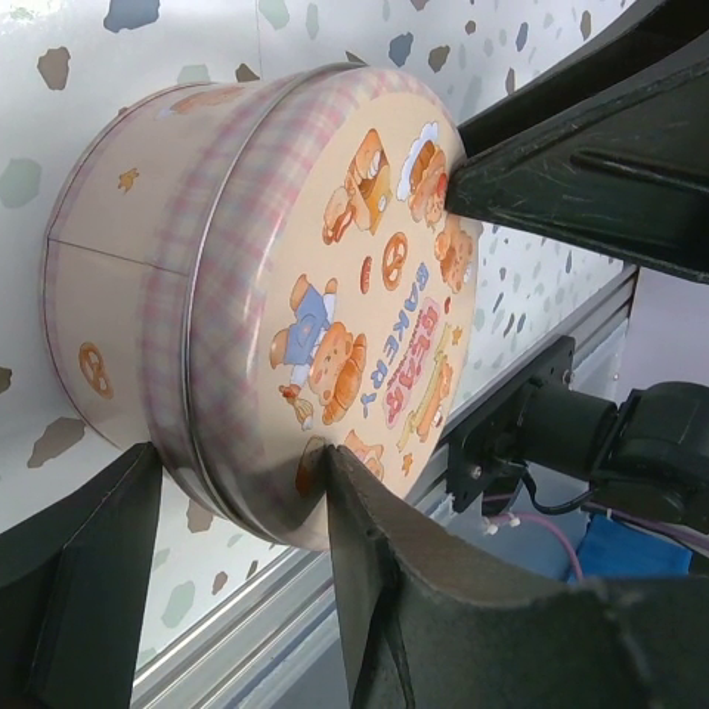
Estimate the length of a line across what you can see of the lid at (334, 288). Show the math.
Actual span ≈ 11.5 cm
Edge pixels: (278, 537), (385, 71)
Apparent span = sqrt((385 - 278)^2 + (537 - 71)^2) = 478 px
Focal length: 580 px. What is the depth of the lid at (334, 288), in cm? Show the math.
Depth = focal length * actual span / apparent span = 580 * 11.5 / 478 = 14.0 cm
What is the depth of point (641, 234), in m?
0.172
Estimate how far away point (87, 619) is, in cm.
8.6
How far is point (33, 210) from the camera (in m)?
0.156
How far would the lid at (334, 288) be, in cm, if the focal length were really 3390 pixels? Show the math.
Depth = focal length * actual span / apparent span = 3390 * 11.5 / 478 = 81.6 cm
